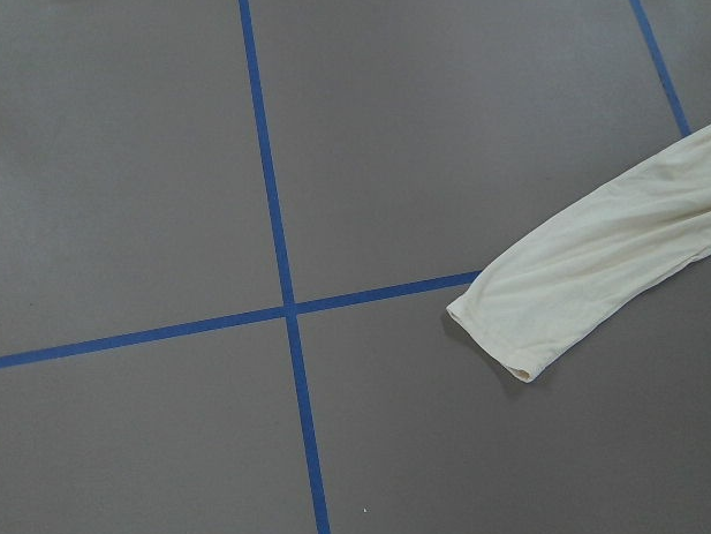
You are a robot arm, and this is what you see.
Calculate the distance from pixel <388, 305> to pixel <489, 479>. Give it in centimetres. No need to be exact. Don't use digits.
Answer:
seventeen centimetres
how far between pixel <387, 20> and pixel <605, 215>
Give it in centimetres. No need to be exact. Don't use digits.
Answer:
twenty-nine centimetres
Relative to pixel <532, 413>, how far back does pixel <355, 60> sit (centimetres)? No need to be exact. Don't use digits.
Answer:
nine centimetres
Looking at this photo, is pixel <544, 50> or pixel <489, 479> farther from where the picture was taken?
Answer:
pixel <544, 50>
